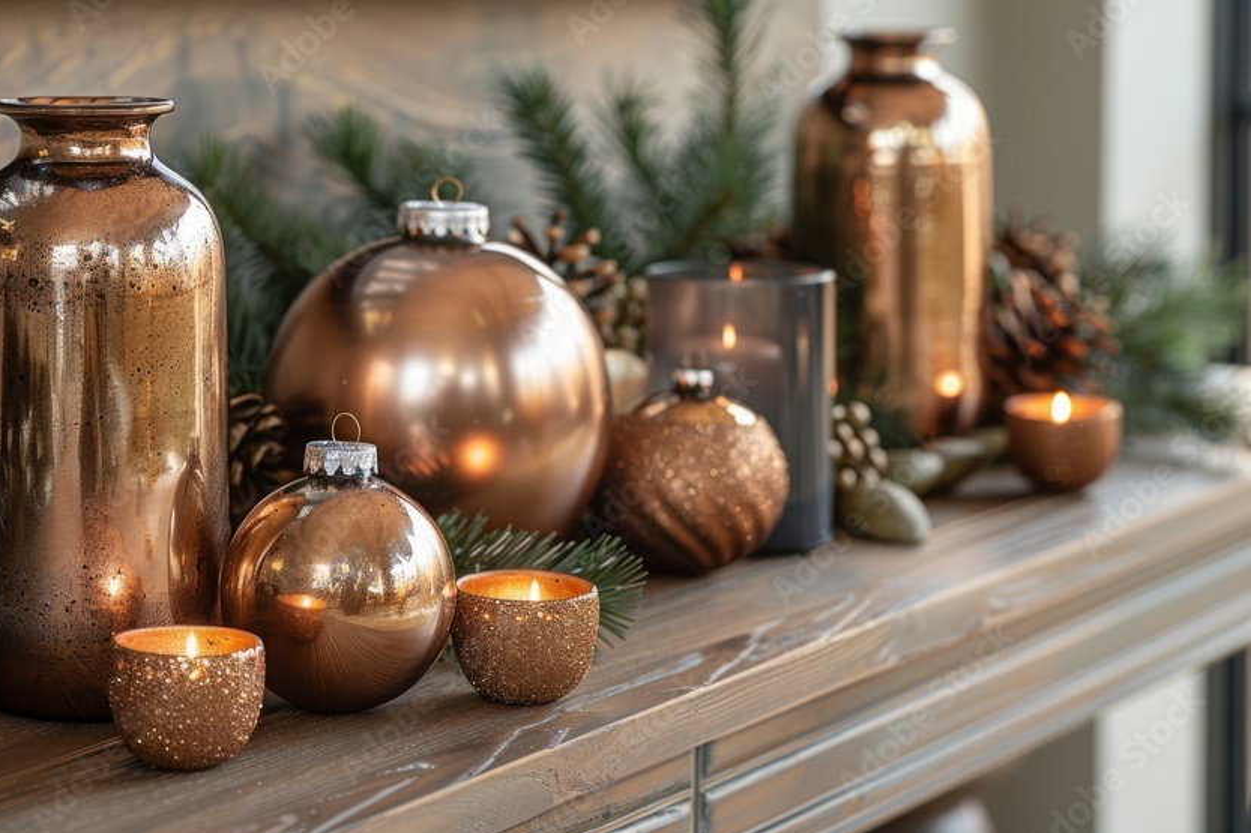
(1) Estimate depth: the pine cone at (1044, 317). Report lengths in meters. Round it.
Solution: 1.21 meters or so.
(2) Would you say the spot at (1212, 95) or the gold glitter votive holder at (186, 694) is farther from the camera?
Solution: The farther one is the spot at (1212, 95).
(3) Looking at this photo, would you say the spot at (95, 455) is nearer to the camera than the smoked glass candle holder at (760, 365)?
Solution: Yes
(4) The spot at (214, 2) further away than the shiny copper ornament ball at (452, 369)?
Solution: Yes
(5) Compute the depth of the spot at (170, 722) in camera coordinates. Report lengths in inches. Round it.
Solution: Its depth is about 31 inches.
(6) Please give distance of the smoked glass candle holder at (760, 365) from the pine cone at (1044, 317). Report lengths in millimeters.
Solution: Just about 241 millimeters.
